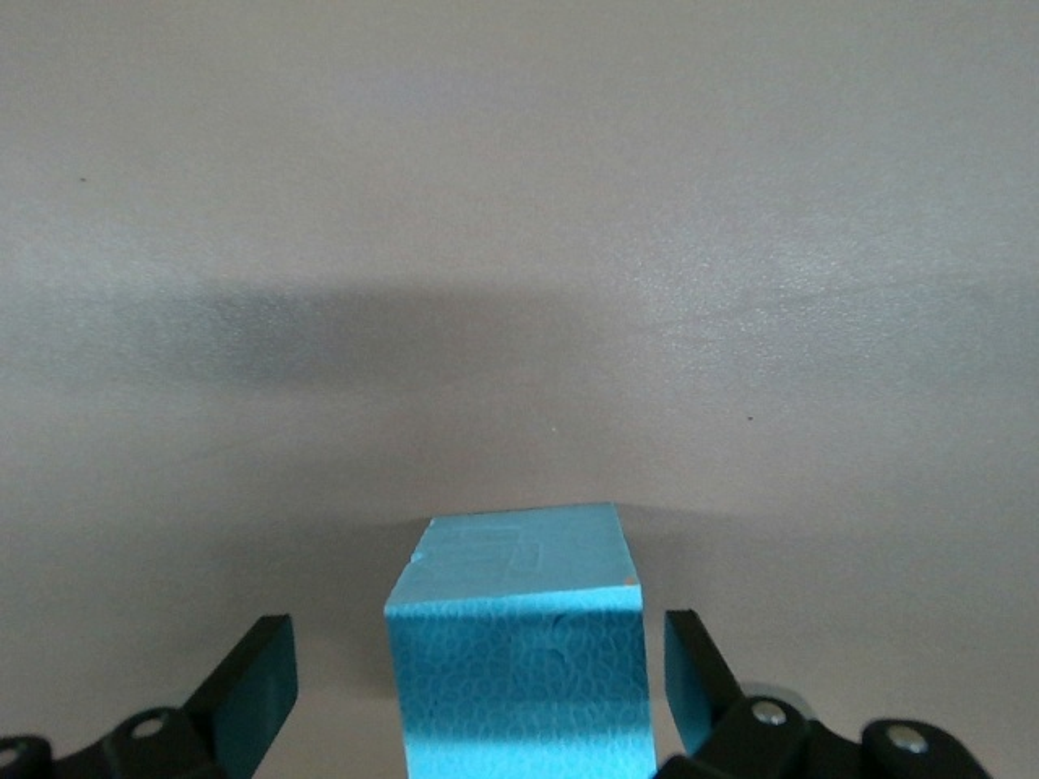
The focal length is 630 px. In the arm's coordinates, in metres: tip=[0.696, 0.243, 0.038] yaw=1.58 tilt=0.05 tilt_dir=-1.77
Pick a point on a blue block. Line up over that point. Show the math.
Blue block: at (520, 646)
Spot straight below the gripper: (481, 620)
Offset right in the picture ~ 0.011 m
Offset up in the picture ~ 0.004 m
Picture right, in the arm's axes = (cos(yaw), sin(yaw)) = (cos(1.58), sin(1.58)) = (-0.009, 1.000)
Picture up, in the arm's axes = (-sin(yaw), cos(yaw)) = (-1.000, -0.009)
Move = offset right * picture right + offset up * picture up = 0.011 * (-0.009, 1.000) + 0.004 * (-1.000, -0.009) = (-0.004, 0.011) m
Target = tip + move = (0.696, 0.243) + (-0.004, 0.011) = (0.692, 0.254) m
Length of the move = sqrt((-0.004)**2 + 0.011**2) = 0.012 m
Lined up before moving (within 0.02 m)? 0.012 < 0.02, so yes
